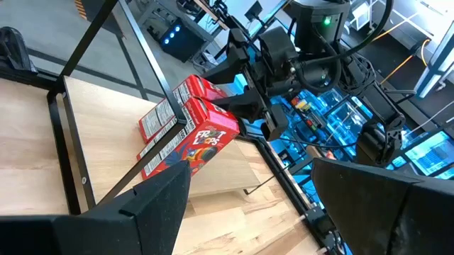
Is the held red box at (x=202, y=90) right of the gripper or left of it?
left
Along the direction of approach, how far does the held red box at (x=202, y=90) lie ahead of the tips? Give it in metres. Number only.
0.193
